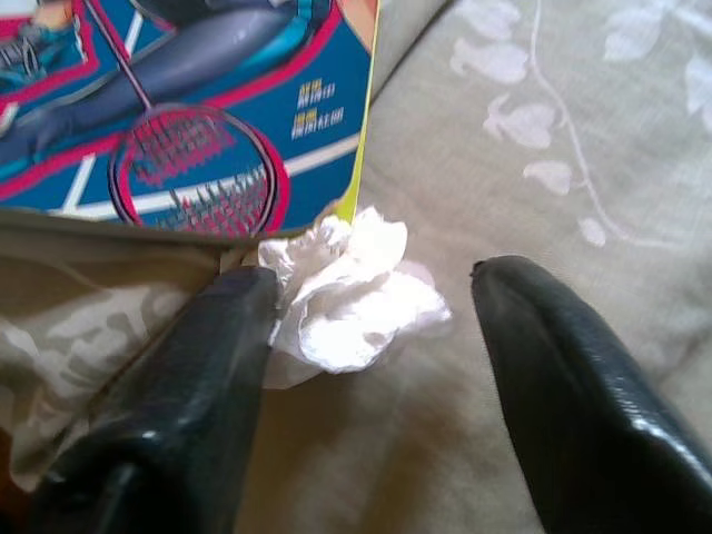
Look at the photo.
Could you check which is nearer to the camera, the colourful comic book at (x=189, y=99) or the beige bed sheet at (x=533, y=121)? The colourful comic book
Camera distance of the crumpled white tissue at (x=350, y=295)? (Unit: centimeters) 10.3 cm
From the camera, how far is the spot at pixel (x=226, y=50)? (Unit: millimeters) 125 mm
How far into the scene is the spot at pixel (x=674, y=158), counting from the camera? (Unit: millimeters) 135 mm
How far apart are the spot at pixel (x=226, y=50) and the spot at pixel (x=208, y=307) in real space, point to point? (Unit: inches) 3.3 in
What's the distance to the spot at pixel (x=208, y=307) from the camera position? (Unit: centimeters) 7.6 cm
